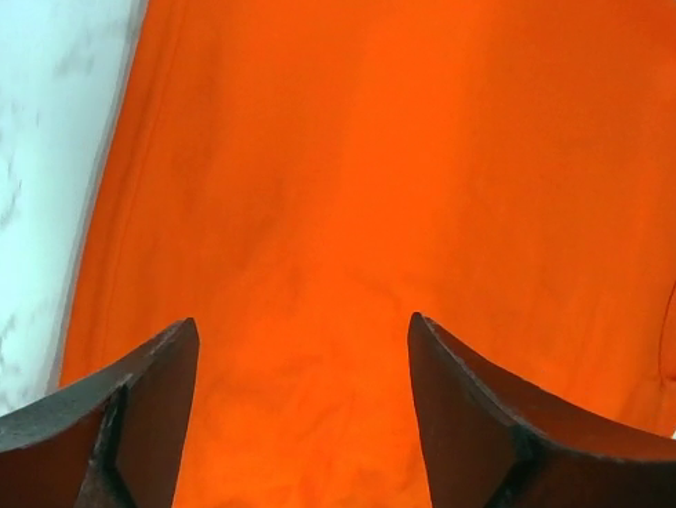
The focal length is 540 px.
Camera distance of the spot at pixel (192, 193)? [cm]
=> That's 26.4 cm.
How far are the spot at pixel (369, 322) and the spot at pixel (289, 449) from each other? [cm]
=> roughly 9.1 cm
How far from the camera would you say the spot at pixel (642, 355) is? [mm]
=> About 494 mm from the camera.
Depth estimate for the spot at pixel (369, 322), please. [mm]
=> The depth is 334 mm.
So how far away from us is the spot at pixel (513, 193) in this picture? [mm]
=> Roughly 372 mm.
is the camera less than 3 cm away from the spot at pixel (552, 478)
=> no
